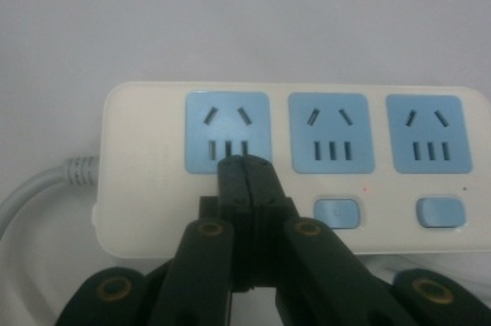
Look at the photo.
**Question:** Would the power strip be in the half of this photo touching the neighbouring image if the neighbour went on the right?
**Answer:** Yes

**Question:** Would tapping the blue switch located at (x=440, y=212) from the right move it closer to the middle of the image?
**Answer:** Yes

